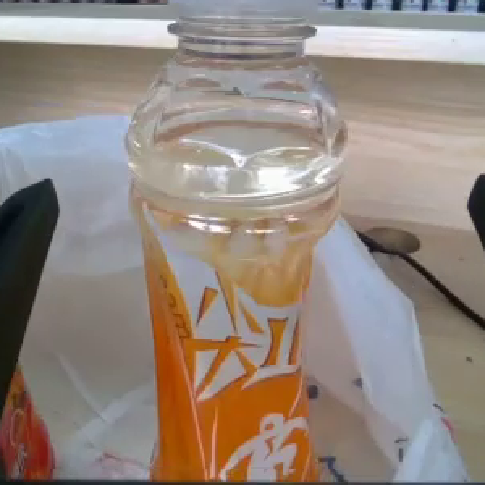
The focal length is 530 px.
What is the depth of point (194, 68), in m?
0.14
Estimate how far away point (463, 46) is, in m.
0.33
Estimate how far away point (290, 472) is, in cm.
19.2
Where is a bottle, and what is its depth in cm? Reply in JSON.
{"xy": [233, 154], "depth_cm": 13.6}
